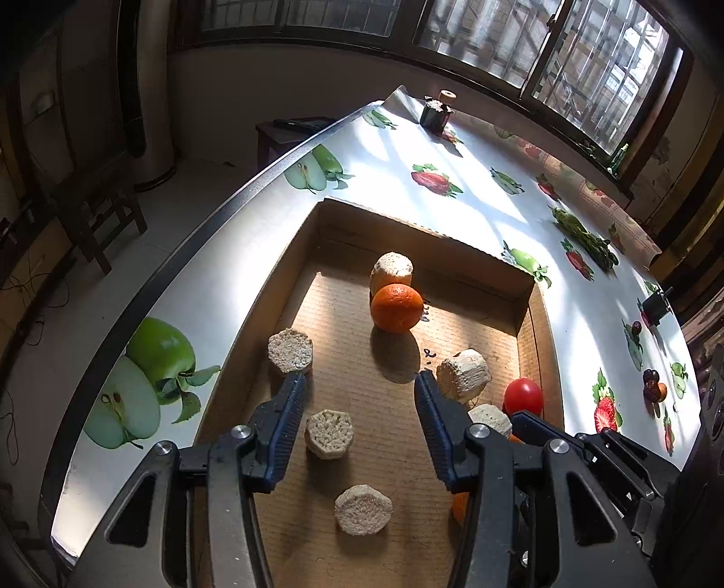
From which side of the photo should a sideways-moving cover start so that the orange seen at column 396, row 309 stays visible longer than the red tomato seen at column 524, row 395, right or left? right
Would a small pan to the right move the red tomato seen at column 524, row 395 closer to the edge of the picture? no
